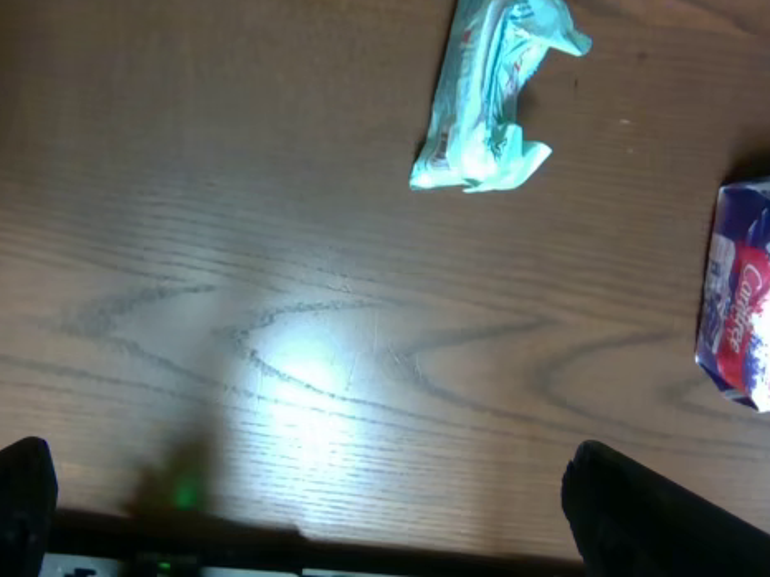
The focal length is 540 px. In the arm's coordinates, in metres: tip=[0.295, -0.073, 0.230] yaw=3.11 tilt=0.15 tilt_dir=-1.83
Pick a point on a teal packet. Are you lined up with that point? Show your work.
Teal packet: at (513, 22)
Going straight down, the gripper lands at: (292, 214)
Offset right in the picture ≈ 0.101 m
Offset up in the picture ≈ 0.101 m
Picture right, in the arm's axes = (cos(yaw), sin(yaw)) = (cos(3.11), sin(3.11)) = (-1.000, 0.032)
Picture up, in the arm's axes = (-sin(yaw), cos(yaw)) = (-0.032, -1.000)
Move = offset right * picture right + offset up * picture up = 0.101 * (-1.000, 0.032) + 0.101 * (-0.032, -1.000) = (-0.104, -0.098) m
New position = tip + move = (0.295, -0.073) + (-0.104, -0.098) = (0.191, -0.171) m
Length of the move = sqrt((-0.104)^2 + (-0.098)^2) = 0.143 m
Lined up (within 0.02 m)? 0.143 >= 0.02, so no
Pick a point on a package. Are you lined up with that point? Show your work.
Package: at (762, 344)
Going straight down, the gripper lands at: (292, 214)
Offset right in the picture ≈ 0.263 m
Offset up in the picture ≈ -0.061 m
Picture right, in the arm's axes = (cos(yaw), sin(yaw)) = (cos(3.11), sin(3.11)) = (-1.000, 0.032)
Picture up, in the arm's axes = (-sin(yaw), cos(yaw)) = (-0.032, -1.000)
Move = offset right * picture right + offset up * picture up = 0.263 * (-1.000, 0.032) + (-0.061) * (-0.032, -1.000) = (-0.261, 0.069) m
New position = tip + move = (0.295, -0.073) + (-0.261, 0.069) = (0.034, -0.004) m
Length of the move = sqrt((-0.261)^2 + 0.069^2) = 0.270 m
Lined up (within 0.02 m)? 0.270 >= 0.02, so no
